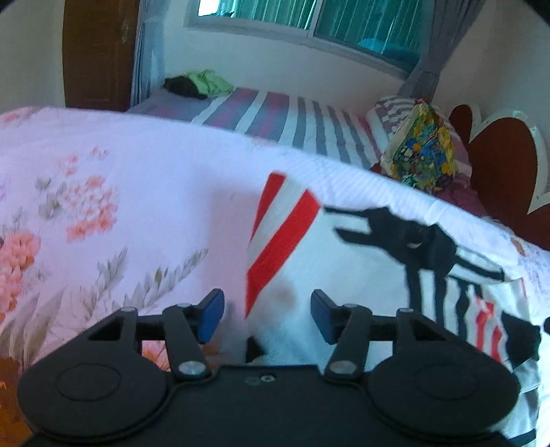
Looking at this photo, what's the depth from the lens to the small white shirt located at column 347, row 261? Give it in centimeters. about 22.0 centimeters
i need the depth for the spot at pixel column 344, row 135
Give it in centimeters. about 116.6 centimeters
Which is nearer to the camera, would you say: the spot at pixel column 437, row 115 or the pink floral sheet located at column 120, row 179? the pink floral sheet located at column 120, row 179
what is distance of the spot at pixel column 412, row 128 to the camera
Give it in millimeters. about 1011 millimeters
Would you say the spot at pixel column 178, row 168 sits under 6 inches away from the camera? no
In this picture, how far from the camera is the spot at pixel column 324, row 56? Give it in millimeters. about 1285 millimeters
